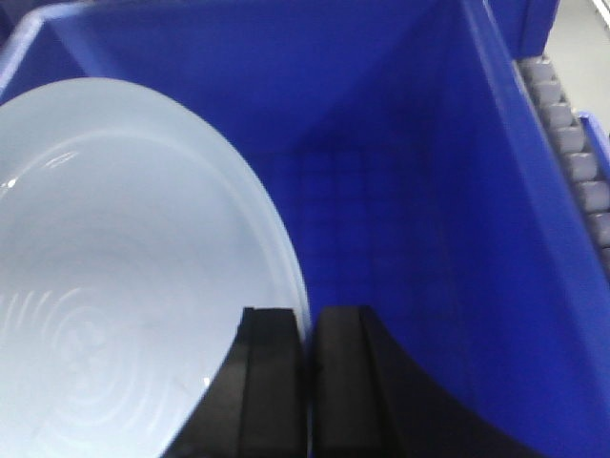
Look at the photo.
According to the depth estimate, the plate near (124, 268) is 6.3 inches from the camera.
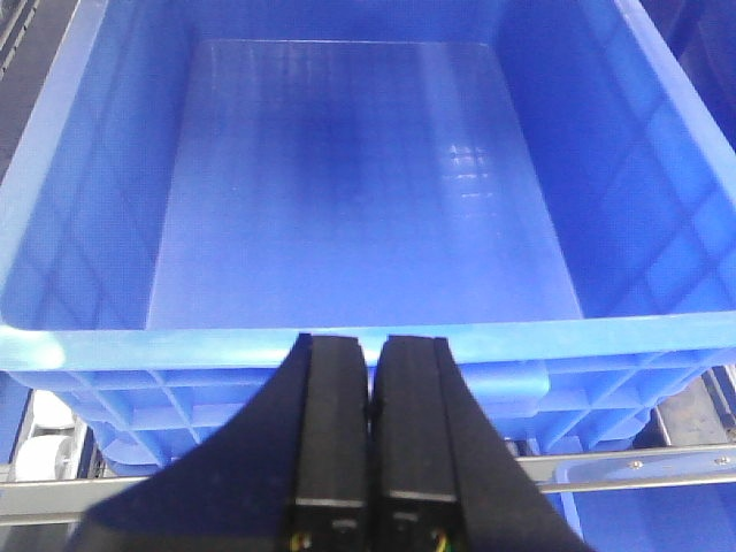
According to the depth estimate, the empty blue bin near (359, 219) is 17.0 inches from the camera.
